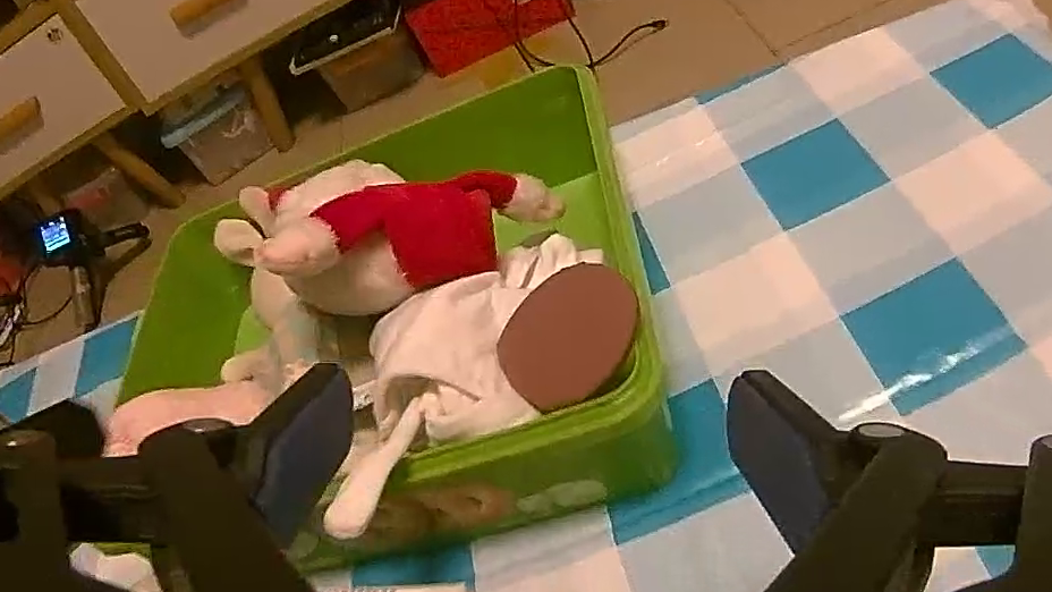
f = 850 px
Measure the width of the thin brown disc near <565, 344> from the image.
5.0 cm

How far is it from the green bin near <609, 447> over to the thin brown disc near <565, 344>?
3.7 cm

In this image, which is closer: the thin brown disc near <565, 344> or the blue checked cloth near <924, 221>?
The thin brown disc

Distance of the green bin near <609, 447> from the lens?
26.4 cm

